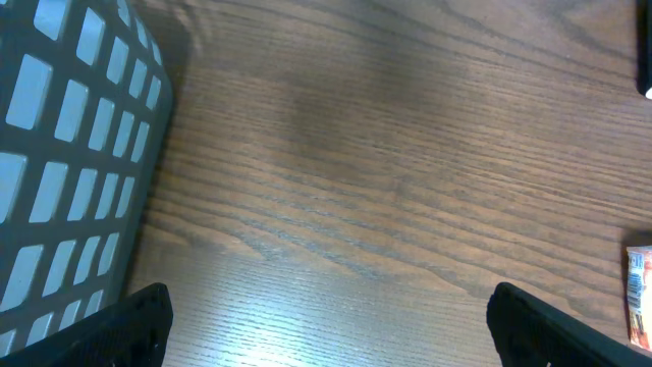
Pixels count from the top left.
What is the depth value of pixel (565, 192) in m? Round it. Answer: Approximately 0.26 m.
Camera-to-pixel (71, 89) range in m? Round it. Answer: Approximately 0.14 m.
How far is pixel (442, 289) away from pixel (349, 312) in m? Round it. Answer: Approximately 0.07 m.
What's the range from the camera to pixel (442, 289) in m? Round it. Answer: Approximately 0.26 m.
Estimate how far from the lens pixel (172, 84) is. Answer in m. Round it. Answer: Approximately 0.27 m.
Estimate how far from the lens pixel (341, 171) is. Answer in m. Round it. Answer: Approximately 0.26 m.
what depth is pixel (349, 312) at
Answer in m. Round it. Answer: Approximately 0.25 m.
